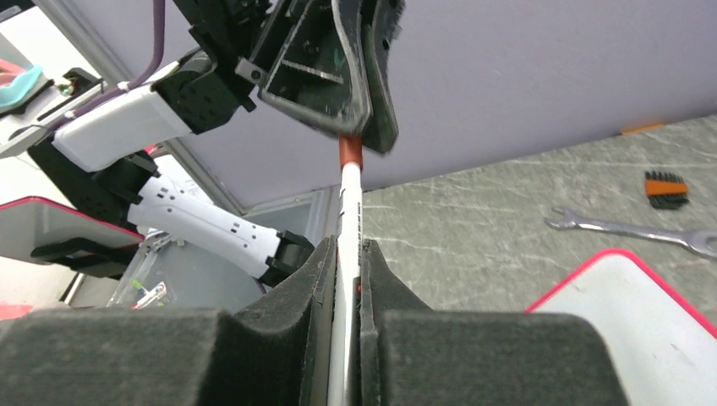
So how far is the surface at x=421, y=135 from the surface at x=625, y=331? roughly 49.9 cm
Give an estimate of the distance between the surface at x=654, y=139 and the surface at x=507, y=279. About 38.2 cm, straight-line.
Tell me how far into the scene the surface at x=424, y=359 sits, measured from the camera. Roughly 3.3 cm from the viewpoint.
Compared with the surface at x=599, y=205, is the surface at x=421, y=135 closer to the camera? No
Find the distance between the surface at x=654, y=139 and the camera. Somewhere near 64.0 cm.
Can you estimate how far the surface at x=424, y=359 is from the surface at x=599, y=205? About 66.6 cm.
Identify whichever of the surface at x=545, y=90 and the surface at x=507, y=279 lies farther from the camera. I think the surface at x=545, y=90.
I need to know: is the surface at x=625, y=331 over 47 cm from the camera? No
